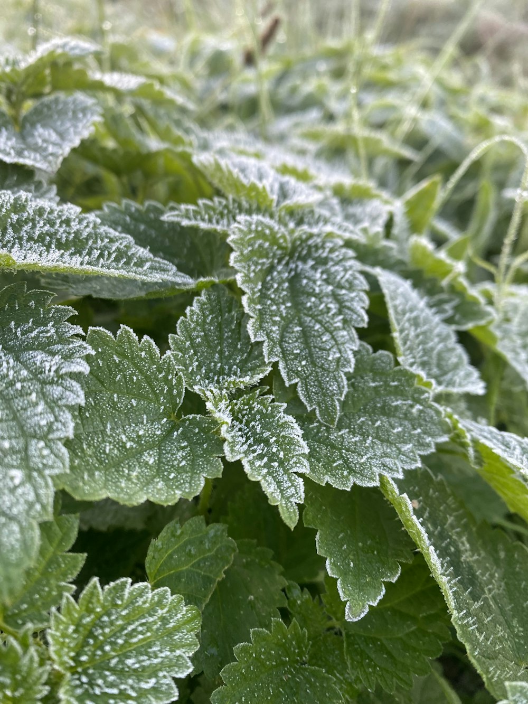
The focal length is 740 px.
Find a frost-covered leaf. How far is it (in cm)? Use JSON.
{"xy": [301, 307], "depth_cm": 16.9}
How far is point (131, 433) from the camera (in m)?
0.14
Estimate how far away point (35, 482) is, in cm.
12.6
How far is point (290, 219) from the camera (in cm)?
18.7
